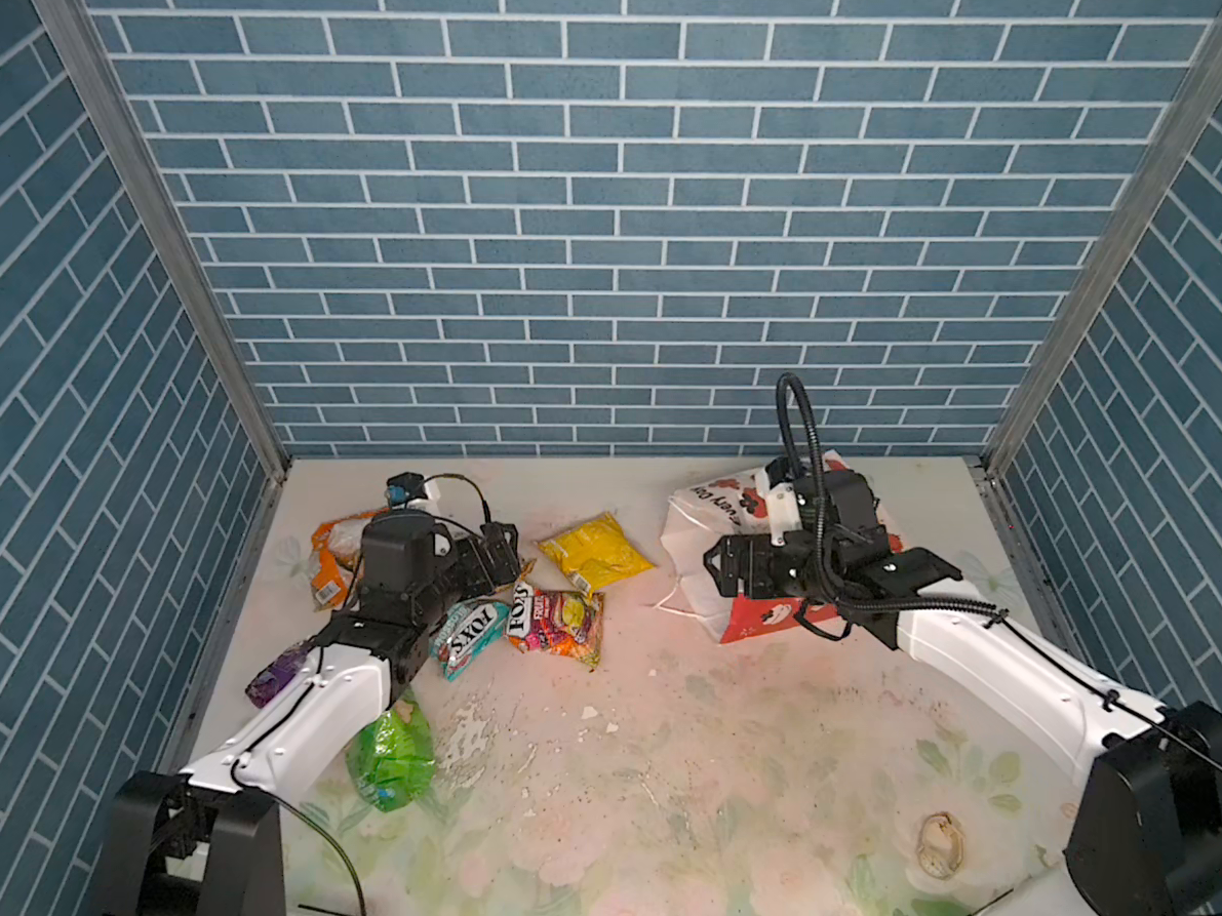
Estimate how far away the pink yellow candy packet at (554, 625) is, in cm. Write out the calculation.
Real size: about 12.7 cm
Edge pixels: (507, 620), (602, 630)
Size in the image = sqrt((602 - 507)^2 + (630 - 620)^2) = 96 px
Focal length: about 760 px
Distance from the camera = focal length * real size / size in the image = 760 * 12.7 / 96 = 100.5 cm
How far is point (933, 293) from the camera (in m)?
1.054
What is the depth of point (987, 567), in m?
1.117
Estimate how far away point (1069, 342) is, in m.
1.086
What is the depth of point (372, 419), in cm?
123.2
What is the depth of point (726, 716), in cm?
95.8
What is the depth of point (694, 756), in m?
0.923
